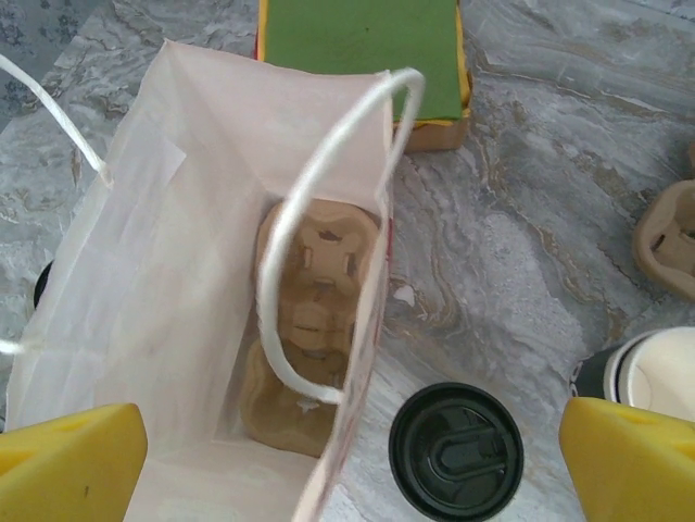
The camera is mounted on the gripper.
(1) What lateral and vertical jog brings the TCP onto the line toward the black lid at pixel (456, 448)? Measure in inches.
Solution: 2.7 in right, 5.9 in down.
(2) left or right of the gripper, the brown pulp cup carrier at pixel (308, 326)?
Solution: Left.
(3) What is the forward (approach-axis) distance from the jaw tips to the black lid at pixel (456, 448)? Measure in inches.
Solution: Approx. 4.8 in.
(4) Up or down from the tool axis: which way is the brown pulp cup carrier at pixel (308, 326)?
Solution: Down.
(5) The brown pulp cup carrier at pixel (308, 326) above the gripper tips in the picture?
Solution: Yes.
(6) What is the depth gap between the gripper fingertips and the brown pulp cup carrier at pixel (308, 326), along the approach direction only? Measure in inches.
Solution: Approx. 9.1 in.
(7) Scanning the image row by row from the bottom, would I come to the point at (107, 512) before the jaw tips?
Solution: Yes.
